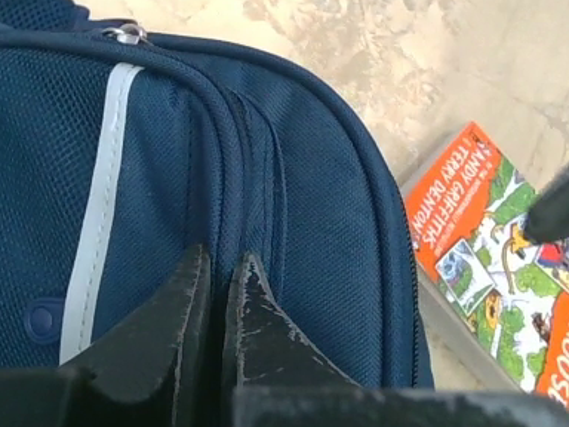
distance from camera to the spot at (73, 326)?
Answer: 158 mm
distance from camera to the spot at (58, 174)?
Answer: 164 mm
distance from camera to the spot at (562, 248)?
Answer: 429 mm
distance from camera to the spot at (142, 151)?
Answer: 161 mm
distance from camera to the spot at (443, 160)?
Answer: 411 mm
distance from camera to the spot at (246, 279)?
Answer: 125 mm
